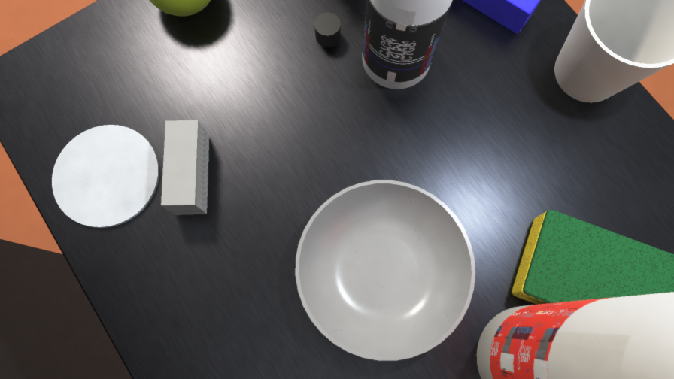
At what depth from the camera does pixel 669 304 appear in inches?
8.52

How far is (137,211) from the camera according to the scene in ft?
1.527

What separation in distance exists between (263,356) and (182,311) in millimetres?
80

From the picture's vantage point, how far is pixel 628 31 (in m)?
0.470

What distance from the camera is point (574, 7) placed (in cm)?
124.6

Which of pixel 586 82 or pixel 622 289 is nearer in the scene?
pixel 622 289

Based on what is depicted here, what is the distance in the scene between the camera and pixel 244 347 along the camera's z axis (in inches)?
17.31

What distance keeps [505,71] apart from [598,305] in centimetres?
28.4

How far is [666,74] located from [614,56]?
3.229 feet

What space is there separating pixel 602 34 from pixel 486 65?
109mm

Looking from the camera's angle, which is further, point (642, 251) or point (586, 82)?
point (586, 82)

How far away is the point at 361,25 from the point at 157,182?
0.246 metres

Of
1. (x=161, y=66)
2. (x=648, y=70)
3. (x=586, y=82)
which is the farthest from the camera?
(x=161, y=66)

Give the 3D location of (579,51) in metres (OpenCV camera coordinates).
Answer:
(0.201, -0.114, 0.432)

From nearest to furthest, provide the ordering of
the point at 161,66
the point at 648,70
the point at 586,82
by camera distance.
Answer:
the point at 648,70 < the point at 586,82 < the point at 161,66

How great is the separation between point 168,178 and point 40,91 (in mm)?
178

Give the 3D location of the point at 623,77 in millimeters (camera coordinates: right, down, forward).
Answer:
(231, -90, 421)

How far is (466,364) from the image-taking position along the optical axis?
0.434m

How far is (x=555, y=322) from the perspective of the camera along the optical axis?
11.93 inches

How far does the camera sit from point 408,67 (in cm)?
45.4

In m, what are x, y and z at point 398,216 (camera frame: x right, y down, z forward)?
(0.054, 0.023, 0.457)

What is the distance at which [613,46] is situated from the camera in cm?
49.1

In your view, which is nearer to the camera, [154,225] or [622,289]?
[622,289]
